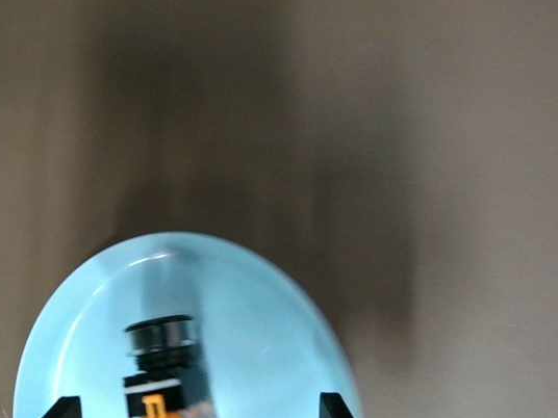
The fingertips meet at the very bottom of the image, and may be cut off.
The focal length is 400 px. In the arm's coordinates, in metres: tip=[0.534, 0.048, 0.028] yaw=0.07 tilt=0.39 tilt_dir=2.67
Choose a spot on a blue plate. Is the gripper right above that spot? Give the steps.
Blue plate: at (272, 349)
Where the gripper would land: (234, 383)
Gap right in the picture ≈ 0.019 m
Gap up in the picture ≈ 0.017 m
Picture right, in the arm's axes = (cos(yaw), sin(yaw)) = (cos(0.07), sin(0.07)) = (0.998, 0.070)
Picture up, in the arm's axes = (-sin(yaw), cos(yaw)) = (-0.070, 0.998)
Move = gap right × picture right + gap up × picture up = 0.019 × (0.998, 0.070) + 0.017 × (-0.070, 0.998) = (0.018, 0.018) m
Target = tip + move = (0.534, 0.048) + (0.018, 0.018) = (0.552, 0.066) m
Distance to move = √(0.018² + 0.018²) = 0.025 m
Lined up (within 0.02 m)? 0.025 ≥ 0.02, so no
